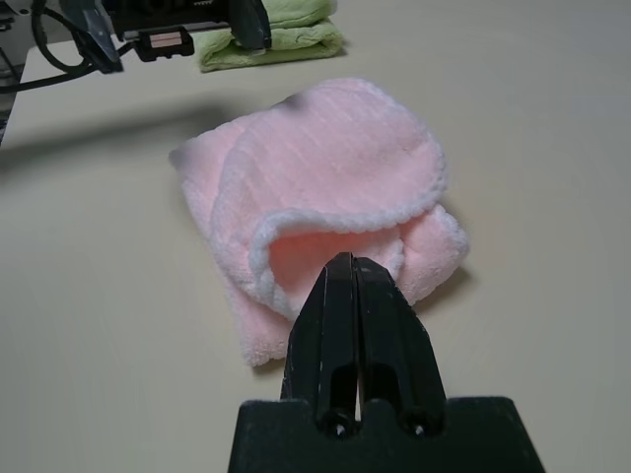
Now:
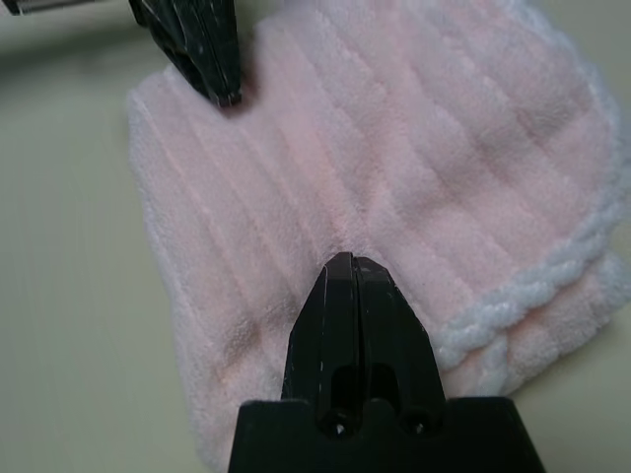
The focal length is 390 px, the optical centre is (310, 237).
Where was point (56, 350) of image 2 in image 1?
[117, 324]
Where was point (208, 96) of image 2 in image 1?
hidden
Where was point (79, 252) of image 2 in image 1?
[128, 269]
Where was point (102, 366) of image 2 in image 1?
[150, 330]
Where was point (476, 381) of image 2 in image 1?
hidden
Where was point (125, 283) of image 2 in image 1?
[162, 284]
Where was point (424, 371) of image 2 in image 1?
on the gripper
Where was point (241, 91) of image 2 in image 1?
hidden
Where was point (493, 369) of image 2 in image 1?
hidden
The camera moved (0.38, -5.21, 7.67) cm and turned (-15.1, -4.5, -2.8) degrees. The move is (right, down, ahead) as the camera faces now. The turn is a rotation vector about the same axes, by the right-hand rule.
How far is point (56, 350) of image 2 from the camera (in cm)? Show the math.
Same point in image 1: (117, 324)
Lens distortion: small
Corrected for the turn = (117, 324) rotated by (15.1, 4.5, 2.8) degrees = (156, 210)
Disparity in y = 210 - 350 = -140 px
Pixels from centre = 210 - 237 = -27 px
Depth = (focal length × move down - pixels from centre × move ahead) / disparity = (390 × (-5.21) - (-27) × 7.67) / (-140) = (-2031.9 - (-207.09)) / (-140) = -1824.81 / (-140) = 13.0 cm
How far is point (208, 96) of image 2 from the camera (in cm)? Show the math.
Same point in image 1: hidden, so can't triangulate
Estimated depth ≈ 18.8 cm
